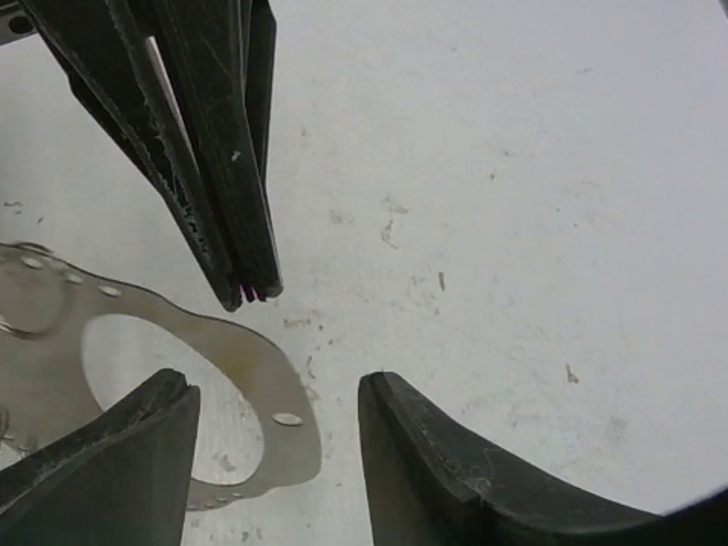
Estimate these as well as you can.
Prompt: How far does the camera sit from point [383, 217]? [cm]
Response: 40.5

Prompt: Between point [288, 89] and point [279, 347], which is further from where the shot was taken?
Response: point [288, 89]

Prompt: I'd like the distance from the camera to point [92, 253]. [cm]
Response: 32.5

Prompt: Less than 6.2 cm between the lens and point [127, 92]? Answer yes or no.
Response: no

Prompt: Compute the depth of point [161, 511] in camera coordinates. [cm]
Response: 10.9

